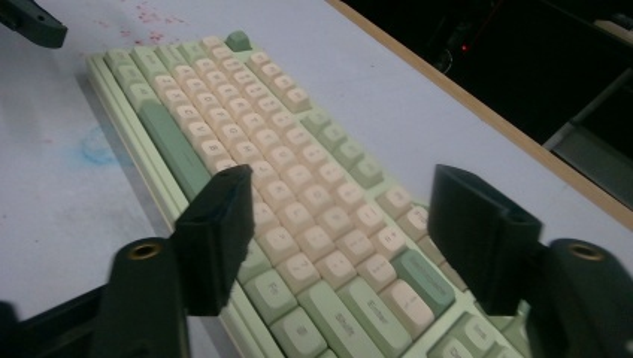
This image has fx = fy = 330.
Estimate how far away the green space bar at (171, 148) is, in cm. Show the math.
True size ≈ 1.7 cm
Endpoints: (162, 155), (186, 140)
Apparent size = √((186 - 162)² + (155 - 140)²) = 28 px
Depth = focal length × true size / apparent size = 330 × 1.7 / 28 = 20.0 cm
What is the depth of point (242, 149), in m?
0.210
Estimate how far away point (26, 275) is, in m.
0.155
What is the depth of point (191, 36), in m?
0.348
